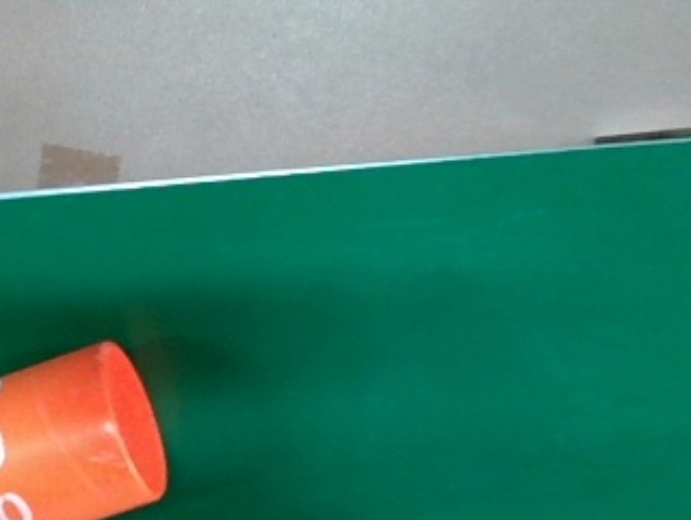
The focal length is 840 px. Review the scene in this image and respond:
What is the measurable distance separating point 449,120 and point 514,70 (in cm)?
2.9

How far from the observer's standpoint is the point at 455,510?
25.7cm

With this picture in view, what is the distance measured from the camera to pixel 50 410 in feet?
0.641

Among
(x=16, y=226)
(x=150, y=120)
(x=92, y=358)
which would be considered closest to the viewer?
(x=92, y=358)

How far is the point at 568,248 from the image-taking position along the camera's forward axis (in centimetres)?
25.2

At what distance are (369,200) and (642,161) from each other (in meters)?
0.078

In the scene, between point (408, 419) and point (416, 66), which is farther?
point (416, 66)

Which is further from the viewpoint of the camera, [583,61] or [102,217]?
[583,61]

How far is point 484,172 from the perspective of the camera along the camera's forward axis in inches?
9.71

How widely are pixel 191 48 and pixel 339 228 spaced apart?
0.336 ft

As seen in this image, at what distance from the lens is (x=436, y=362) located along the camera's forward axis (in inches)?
9.91

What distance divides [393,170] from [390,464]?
0.087 m

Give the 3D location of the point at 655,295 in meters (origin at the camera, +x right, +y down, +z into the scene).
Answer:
(0.088, 0.011, 0.257)

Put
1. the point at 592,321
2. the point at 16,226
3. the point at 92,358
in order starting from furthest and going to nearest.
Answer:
1. the point at 592,321
2. the point at 16,226
3. the point at 92,358

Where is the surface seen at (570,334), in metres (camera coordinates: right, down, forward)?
(0.065, 0.022, 0.255)

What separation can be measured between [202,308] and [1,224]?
0.209ft

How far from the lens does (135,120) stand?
0.987 feet

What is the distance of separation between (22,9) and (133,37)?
0.136ft

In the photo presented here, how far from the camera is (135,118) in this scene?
0.301 metres

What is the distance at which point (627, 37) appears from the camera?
31.7 centimetres

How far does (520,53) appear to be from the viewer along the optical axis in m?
0.314

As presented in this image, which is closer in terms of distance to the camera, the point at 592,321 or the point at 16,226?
the point at 16,226

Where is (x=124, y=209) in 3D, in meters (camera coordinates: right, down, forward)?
(-0.064, -0.015, 0.236)
